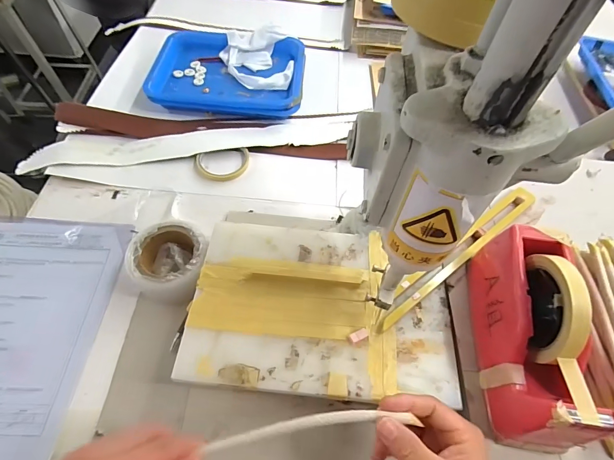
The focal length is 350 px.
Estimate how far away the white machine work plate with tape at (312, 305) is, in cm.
41.5
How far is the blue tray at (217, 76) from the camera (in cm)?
70.3
